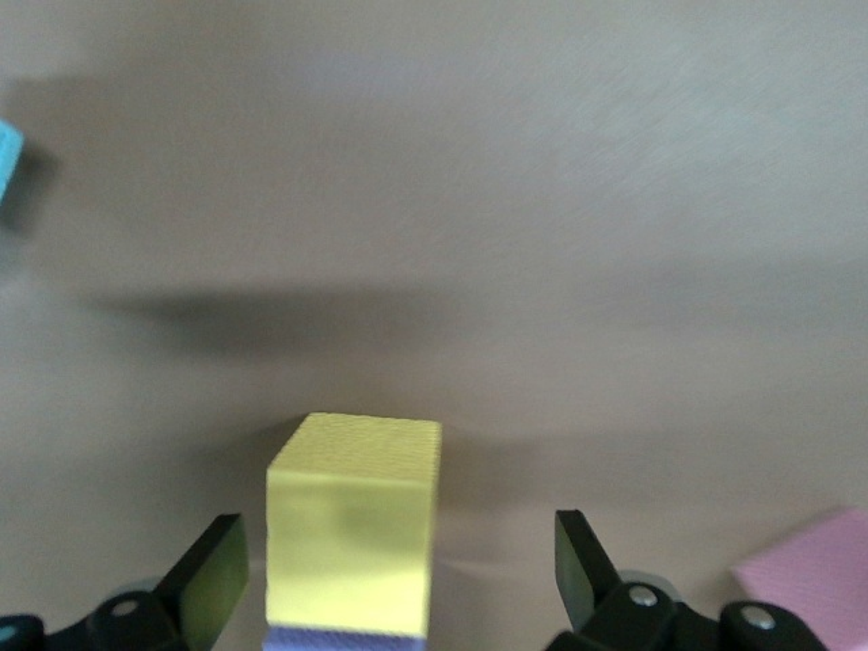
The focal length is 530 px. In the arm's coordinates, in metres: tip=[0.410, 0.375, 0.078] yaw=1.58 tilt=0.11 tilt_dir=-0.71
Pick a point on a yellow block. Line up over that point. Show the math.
Yellow block: pixel (356, 521)
Where the gripper would land: (403, 513)
Error right in the image ≈ -0.016 m
Error up in the image ≈ -0.003 m
Image right, in the arm's axes = (cos(yaw), sin(yaw)) = (cos(1.58), sin(1.58)) = (-0.009, 1.000)
Image up, in the arm's axes = (-sin(yaw), cos(yaw)) = (-1.000, -0.009)
Move = error right · image right + error up · image up = -0.016 · (-0.009, 1.000) + (-0.003) · (-1.000, -0.009) = (0.003, -0.016) m
Target = tip + move = (0.410, 0.375) + (0.003, -0.016) = (0.413, 0.359) m
Length of the move = √(0.003² + (-0.016)²) = 0.016 m
Lined up before the move (within 0.02 m)? 0.016 < 0.02, so yes
